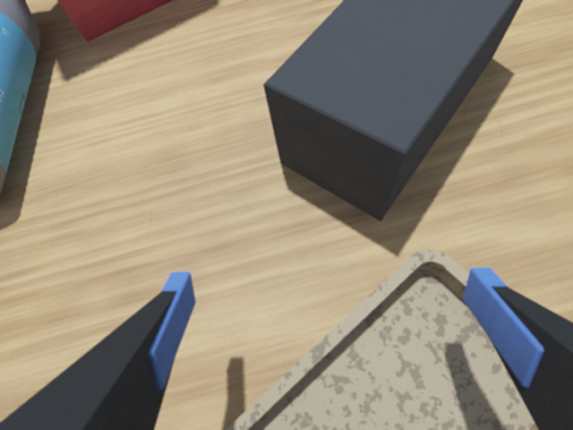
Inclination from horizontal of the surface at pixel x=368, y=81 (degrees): 0 degrees
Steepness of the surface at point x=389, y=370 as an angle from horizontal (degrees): 0 degrees
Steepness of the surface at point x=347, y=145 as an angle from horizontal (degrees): 90 degrees
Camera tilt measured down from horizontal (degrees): 64 degrees
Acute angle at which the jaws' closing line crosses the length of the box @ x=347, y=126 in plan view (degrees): 53 degrees
